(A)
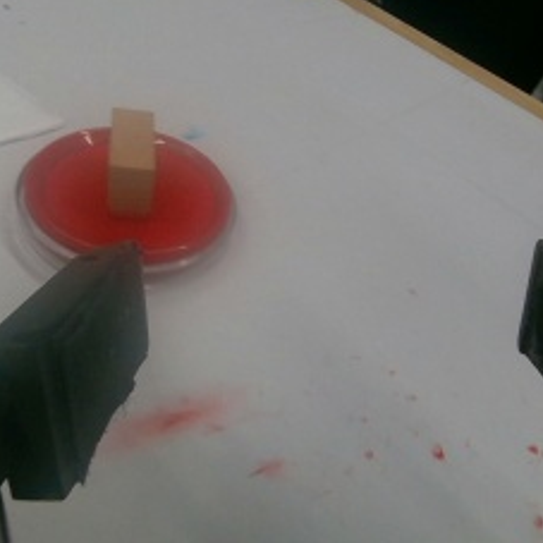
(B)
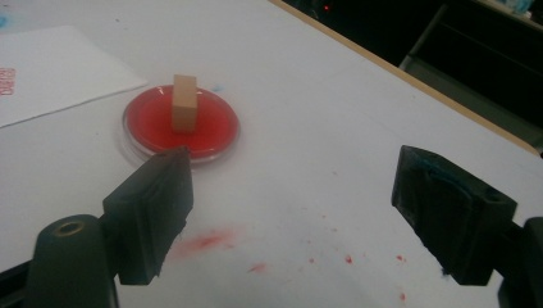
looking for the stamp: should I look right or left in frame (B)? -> left
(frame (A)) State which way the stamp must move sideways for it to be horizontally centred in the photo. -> right
